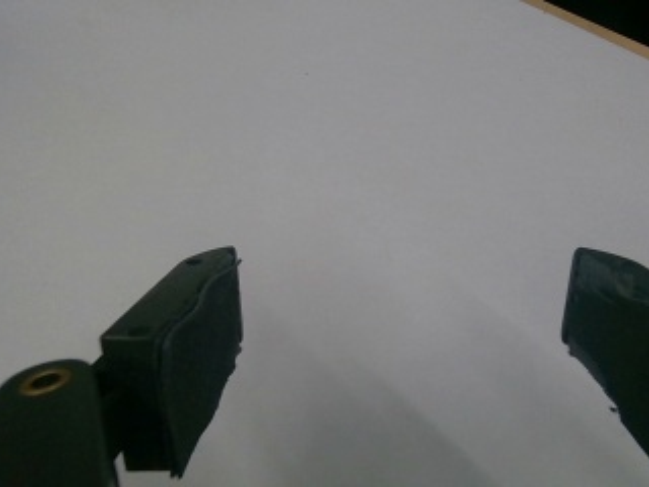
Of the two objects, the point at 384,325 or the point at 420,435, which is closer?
the point at 420,435

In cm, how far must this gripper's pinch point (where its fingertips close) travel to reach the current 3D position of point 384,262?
5.2

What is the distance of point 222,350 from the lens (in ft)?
0.27

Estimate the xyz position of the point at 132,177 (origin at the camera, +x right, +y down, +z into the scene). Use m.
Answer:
(-0.076, -0.026, 0.182)

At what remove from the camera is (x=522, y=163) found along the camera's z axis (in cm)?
21.3

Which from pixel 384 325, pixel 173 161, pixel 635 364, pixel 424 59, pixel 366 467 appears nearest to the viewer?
pixel 635 364

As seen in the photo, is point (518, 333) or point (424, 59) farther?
point (424, 59)

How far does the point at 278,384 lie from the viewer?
130 mm

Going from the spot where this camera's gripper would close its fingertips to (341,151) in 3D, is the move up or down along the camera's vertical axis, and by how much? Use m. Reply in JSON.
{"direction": "up", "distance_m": 0.049}

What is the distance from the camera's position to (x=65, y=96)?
0.21 m

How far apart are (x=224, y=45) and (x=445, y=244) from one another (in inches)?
7.13

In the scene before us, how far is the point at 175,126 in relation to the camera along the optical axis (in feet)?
0.68

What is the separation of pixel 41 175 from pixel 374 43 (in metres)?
0.20

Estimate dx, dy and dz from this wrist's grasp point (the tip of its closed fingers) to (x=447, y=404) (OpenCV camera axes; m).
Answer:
(0.018, 0.042, 0.018)

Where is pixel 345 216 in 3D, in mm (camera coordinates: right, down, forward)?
(9, -11, 178)

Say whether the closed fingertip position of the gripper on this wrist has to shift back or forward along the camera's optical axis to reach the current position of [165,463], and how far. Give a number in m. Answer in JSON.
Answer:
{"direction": "back", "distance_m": 0.046}

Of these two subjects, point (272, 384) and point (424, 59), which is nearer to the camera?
point (272, 384)

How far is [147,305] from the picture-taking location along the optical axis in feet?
0.23

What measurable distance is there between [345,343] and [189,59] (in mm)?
189

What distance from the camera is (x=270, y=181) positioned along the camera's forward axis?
187 mm

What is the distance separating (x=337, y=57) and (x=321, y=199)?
128 mm

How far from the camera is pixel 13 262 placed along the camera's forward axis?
15.1 cm

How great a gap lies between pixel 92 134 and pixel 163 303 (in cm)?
15.7

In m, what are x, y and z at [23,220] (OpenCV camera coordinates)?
(-0.105, -0.008, 0.163)

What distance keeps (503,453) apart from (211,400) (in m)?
0.09

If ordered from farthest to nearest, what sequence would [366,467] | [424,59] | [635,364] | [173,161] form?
[424,59] > [173,161] > [366,467] > [635,364]

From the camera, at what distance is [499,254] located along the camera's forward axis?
0.560 ft
